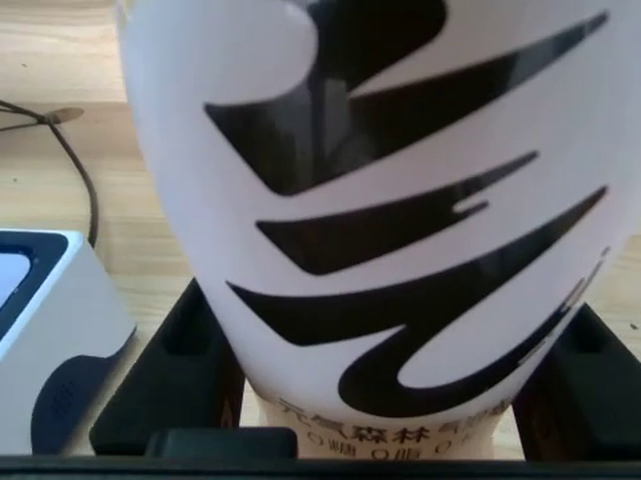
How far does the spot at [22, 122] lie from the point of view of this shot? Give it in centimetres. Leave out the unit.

48.2

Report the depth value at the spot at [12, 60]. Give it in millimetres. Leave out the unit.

482

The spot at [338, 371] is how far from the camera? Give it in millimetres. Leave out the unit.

66

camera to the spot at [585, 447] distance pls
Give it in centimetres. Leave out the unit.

6.5

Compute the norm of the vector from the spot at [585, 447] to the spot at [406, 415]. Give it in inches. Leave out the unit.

1.1

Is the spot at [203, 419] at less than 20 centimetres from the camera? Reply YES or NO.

YES.

